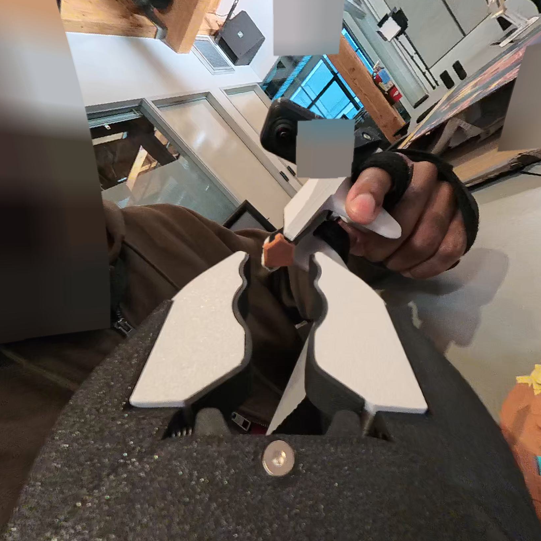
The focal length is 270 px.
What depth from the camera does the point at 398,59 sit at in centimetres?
493.0

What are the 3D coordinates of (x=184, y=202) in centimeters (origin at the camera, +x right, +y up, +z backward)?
(-79.1, 63.0, -250.4)

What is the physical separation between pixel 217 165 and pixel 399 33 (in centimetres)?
379.2

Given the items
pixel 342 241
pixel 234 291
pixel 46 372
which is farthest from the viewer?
pixel 46 372

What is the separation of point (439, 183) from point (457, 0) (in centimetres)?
677.2

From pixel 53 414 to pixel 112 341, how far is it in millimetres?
67

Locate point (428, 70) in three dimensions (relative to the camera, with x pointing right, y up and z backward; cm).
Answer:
(272.5, 340.9, -449.9)

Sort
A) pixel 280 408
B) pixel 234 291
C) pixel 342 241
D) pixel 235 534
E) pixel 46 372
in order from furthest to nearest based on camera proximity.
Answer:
pixel 280 408 > pixel 46 372 > pixel 342 241 > pixel 234 291 > pixel 235 534

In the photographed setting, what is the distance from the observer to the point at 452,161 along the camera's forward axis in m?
0.46

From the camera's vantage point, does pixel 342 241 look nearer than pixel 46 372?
Yes

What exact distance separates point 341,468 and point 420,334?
50mm

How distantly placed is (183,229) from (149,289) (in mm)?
108

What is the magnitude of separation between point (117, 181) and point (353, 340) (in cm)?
322.9

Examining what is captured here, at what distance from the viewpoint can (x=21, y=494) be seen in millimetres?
180

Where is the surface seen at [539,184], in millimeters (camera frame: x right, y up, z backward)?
(264, 84, -253)

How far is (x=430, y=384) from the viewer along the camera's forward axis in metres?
0.07

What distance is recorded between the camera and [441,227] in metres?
0.17

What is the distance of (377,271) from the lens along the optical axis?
319 millimetres

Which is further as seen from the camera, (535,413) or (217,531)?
(535,413)

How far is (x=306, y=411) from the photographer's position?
246 millimetres

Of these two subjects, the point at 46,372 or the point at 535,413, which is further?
the point at 46,372

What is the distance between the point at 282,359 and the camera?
13.72 inches

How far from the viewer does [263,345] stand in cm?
34.4
